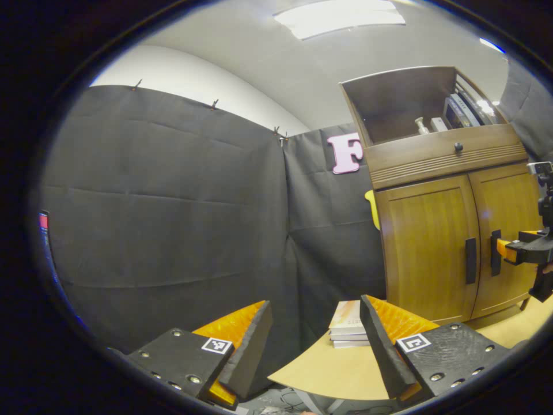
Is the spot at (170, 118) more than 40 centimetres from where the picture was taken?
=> Yes
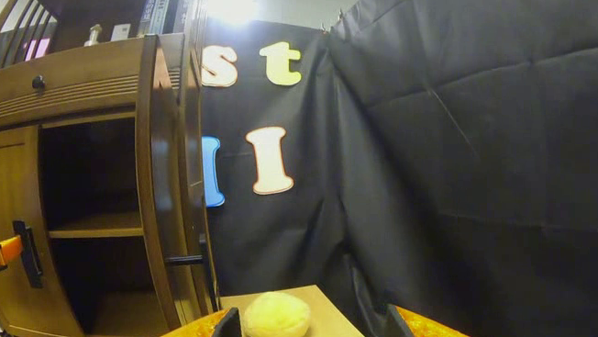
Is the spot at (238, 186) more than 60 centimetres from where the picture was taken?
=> Yes
